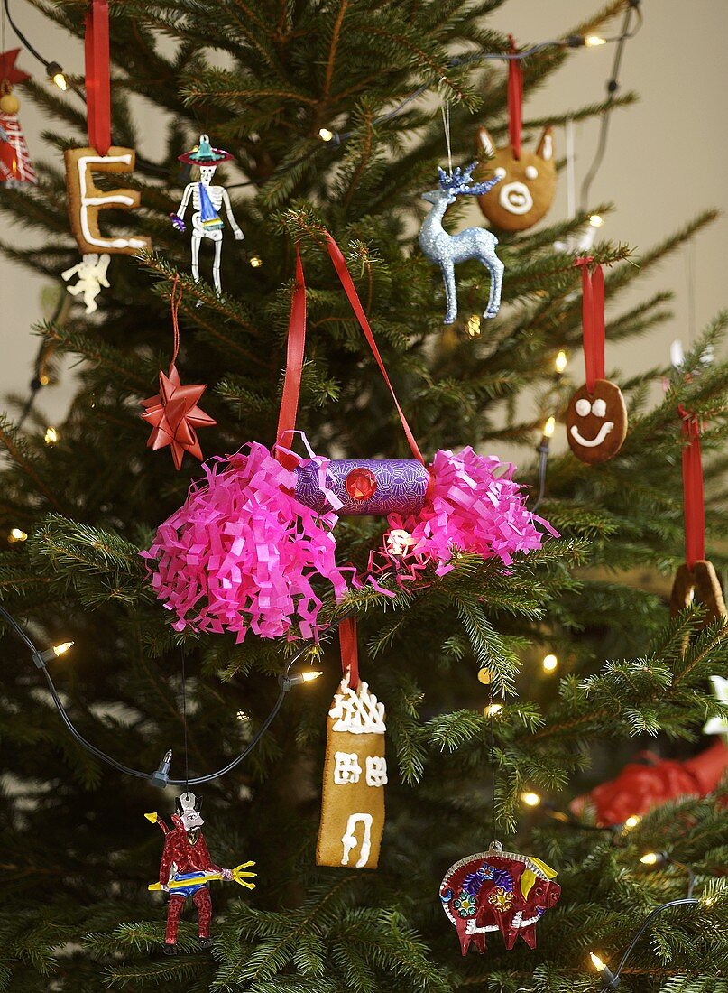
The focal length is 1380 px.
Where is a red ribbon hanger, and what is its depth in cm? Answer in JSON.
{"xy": [300, 343], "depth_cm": 90.5}
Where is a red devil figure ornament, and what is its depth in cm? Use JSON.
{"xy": [190, 869], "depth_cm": 88.8}
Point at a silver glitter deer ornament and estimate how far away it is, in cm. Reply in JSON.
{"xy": [461, 241], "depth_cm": 96.3}
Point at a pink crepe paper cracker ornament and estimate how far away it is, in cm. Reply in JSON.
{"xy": [300, 506], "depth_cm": 84.5}
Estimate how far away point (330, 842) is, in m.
0.90
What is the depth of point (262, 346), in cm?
101.7
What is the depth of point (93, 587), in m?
0.89
